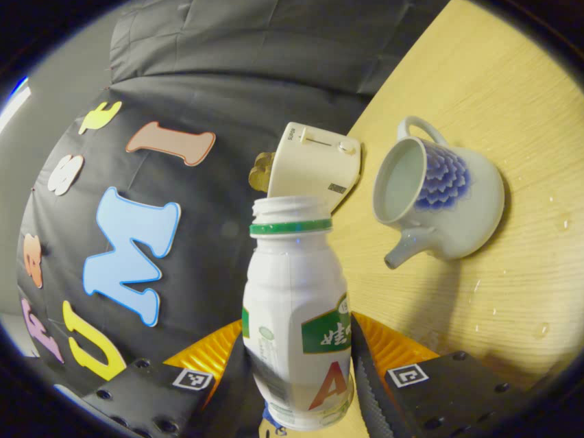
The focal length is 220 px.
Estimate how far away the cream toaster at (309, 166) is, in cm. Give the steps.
Physical size ≈ 16.1 cm
Edge pixels: (274, 157), (359, 180)
Size in pixels = sqrt((359 - 274)^2 + (180 - 157)^2) = 88 px
Depth = focal length * physical size / size in pixels = 220 * 16.1 / 88 = 40.3 cm
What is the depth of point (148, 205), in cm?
49.7
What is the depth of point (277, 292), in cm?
8.4
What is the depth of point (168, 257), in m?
0.482
